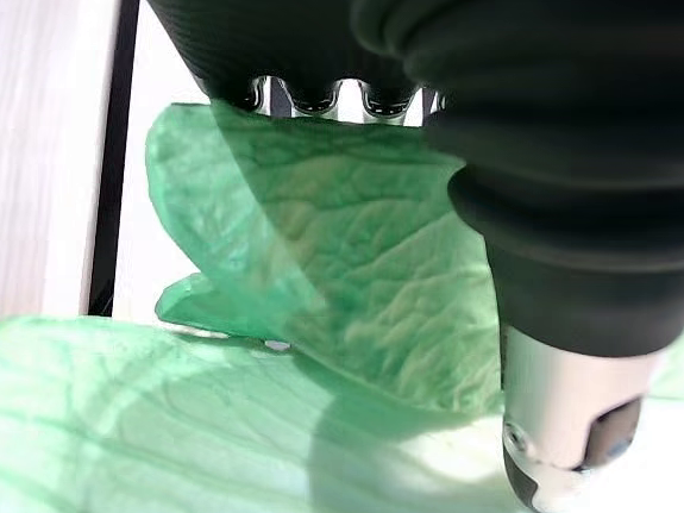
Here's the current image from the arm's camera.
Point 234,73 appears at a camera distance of 0.099 meters.
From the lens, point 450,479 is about 0.116 meters away.
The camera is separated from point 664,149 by 0.046 meters.
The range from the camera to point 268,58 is 0.091 meters.
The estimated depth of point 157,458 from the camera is 0.121 meters.
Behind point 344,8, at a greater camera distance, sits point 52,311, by 0.099 meters.
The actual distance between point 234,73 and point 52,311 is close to 0.142 meters.
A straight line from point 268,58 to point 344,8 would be 0.027 meters long.
